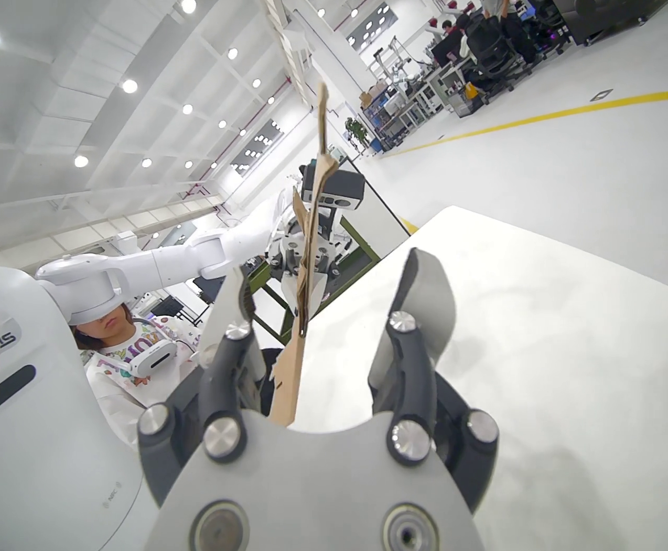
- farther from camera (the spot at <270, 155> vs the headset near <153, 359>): spot at <270, 155>
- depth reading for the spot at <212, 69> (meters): 4.40
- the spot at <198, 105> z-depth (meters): 4.93
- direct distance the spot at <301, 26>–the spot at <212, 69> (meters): 1.90
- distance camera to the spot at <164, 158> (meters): 5.44
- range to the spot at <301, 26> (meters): 4.18
